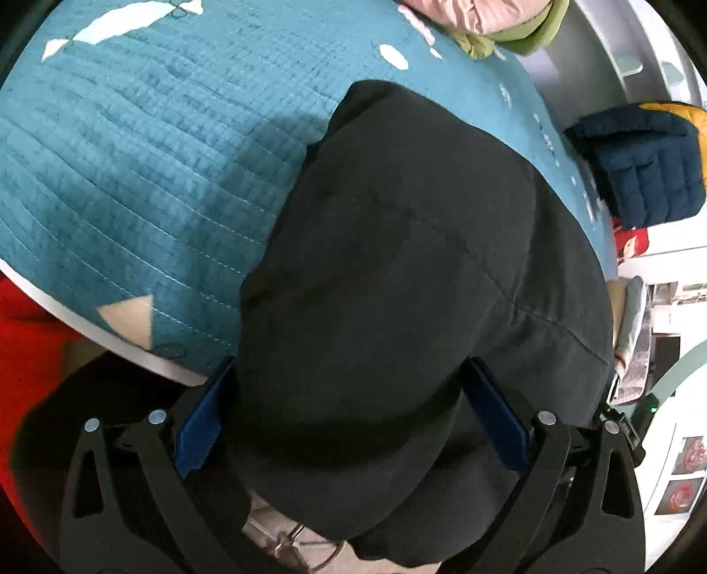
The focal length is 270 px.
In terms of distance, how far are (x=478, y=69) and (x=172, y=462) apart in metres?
0.651

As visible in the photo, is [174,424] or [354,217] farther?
[354,217]

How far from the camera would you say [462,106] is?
0.289 meters

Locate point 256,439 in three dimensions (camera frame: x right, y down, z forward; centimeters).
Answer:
(-4.1, 6.4, 9.5)

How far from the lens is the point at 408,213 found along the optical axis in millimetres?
97

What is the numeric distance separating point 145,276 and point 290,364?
0.091 metres

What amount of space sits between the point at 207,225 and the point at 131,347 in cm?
7.8

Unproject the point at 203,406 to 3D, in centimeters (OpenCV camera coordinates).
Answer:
(-5.0, 4.1, 7.4)

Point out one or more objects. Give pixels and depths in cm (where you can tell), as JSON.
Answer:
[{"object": "black garment", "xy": [397, 274], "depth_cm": 9.6}, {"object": "teal quilt", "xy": [132, 168]}]

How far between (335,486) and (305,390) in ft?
0.159

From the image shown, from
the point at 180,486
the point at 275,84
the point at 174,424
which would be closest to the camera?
the point at 180,486

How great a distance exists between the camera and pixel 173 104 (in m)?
0.116

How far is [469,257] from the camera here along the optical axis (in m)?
0.103

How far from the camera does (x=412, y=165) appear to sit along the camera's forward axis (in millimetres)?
100

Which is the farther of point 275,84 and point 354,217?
point 275,84

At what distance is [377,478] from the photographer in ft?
0.312

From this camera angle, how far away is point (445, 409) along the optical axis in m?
0.105

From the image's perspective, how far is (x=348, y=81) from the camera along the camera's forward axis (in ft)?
0.624
